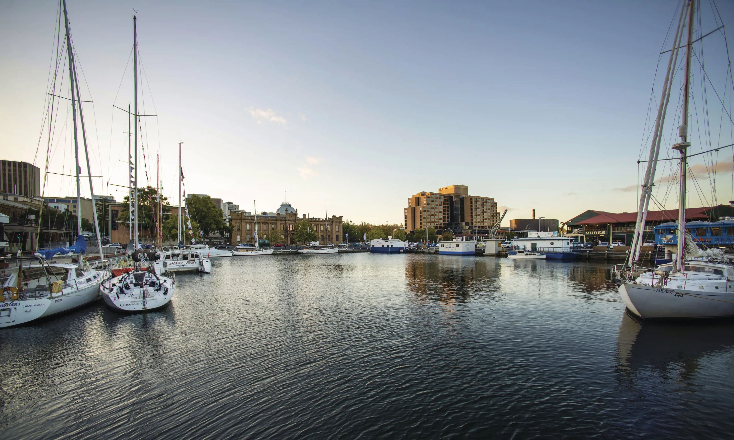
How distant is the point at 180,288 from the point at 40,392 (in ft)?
78.7

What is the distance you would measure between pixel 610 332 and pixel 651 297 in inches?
126

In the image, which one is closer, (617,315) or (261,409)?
(261,409)

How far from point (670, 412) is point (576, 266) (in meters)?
53.9

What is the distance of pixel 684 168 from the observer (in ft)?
59.3

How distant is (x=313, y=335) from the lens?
17266 mm

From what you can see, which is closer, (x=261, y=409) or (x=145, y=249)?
(x=261, y=409)

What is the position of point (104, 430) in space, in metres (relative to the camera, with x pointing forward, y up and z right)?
(8.80, -5.92, -7.39)

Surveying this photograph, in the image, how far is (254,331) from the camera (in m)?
17.9

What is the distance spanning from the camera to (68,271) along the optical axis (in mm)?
22062

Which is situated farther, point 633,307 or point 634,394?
point 633,307

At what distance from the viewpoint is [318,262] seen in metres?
71.6

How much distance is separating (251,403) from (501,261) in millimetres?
68605

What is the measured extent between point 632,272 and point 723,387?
8971mm

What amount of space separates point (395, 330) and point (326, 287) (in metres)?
17.0

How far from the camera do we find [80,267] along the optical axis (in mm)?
23688

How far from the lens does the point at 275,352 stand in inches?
579

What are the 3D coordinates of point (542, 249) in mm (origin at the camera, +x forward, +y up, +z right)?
(77750, -7245, 43600)

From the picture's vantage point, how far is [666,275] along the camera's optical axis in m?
17.9

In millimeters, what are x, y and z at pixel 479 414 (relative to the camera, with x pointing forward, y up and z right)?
(9656, -6015, 3480)

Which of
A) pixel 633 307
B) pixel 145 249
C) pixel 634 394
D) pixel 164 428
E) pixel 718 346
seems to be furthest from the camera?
pixel 145 249

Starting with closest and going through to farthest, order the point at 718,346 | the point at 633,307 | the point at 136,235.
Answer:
1. the point at 718,346
2. the point at 633,307
3. the point at 136,235

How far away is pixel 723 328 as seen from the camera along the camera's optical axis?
57.4 ft
